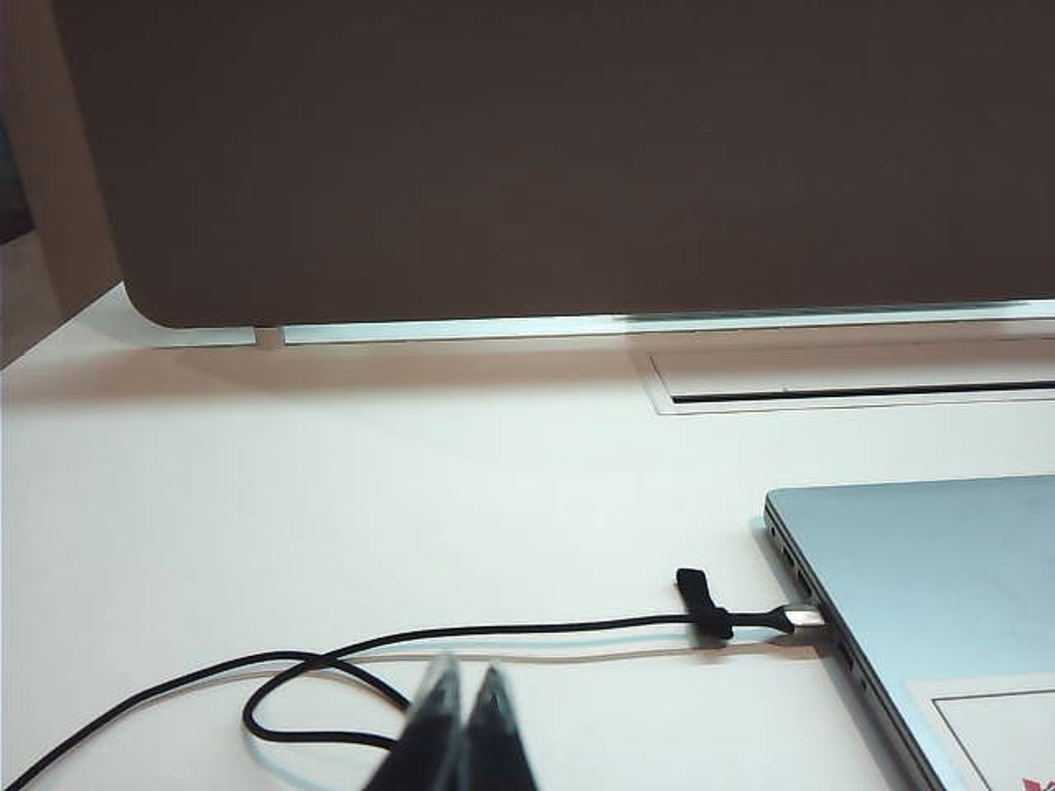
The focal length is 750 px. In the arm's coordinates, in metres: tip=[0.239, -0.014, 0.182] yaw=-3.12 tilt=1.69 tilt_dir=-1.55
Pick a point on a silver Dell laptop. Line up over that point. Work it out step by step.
Silver Dell laptop: pixel (928, 577)
Going straight down, the gripper lands: below the image
Gap right in the image: about 0.173 m
Gap up in the image: about 0.203 m
Image right, in the arm's axes = (cos(yaw), sin(yaw)) = (cos(-3.12), sin(-3.12)) = (-1.000, -0.022)
Image up, in the arm's axes = (-sin(yaw), cos(yaw)) = (0.022, -1.000)
Move = gap right * image right + gap up * image up = 0.173 * (-1.000, -0.022) + 0.203 * (0.022, -1.000) = (-0.169, -0.207) m
Target = tip + move = (0.239, -0.014) + (-0.169, -0.207) = (0.070, -0.221) m
Length of the move = sqrt((-0.169)^2 + (-0.207)^2) = 0.267 m
Lined up before the move (within 0.02 m)? 0.267 >= 0.02, so no
